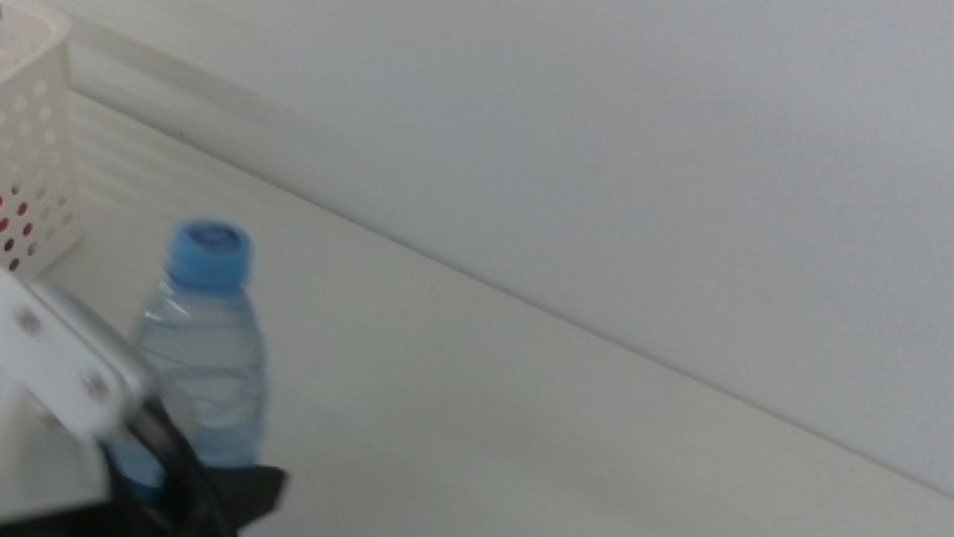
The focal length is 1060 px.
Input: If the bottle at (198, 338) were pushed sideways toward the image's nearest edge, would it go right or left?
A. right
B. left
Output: B
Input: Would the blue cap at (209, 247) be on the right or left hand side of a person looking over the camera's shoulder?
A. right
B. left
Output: B
